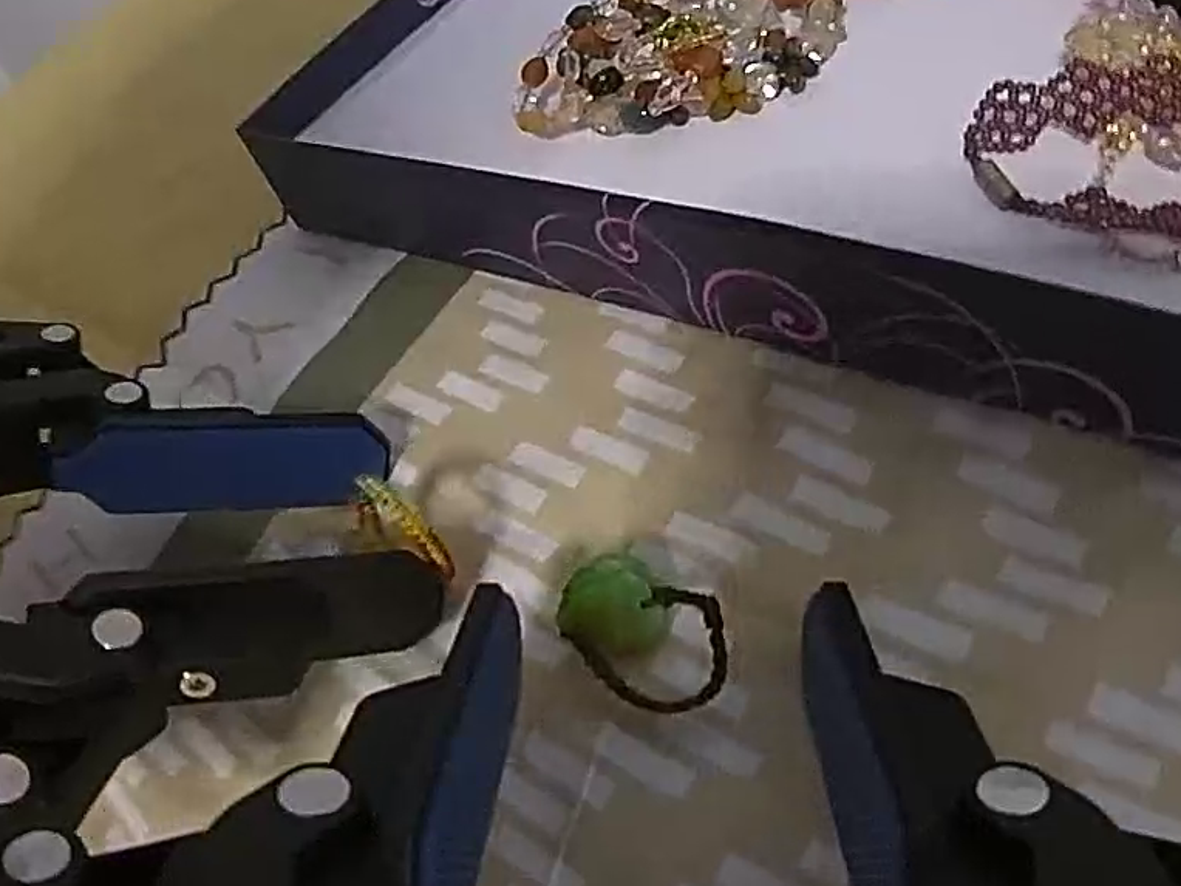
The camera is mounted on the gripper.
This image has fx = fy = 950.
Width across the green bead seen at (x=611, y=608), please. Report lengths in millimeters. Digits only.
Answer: 16
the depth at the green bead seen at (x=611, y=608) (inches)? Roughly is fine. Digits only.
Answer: 5
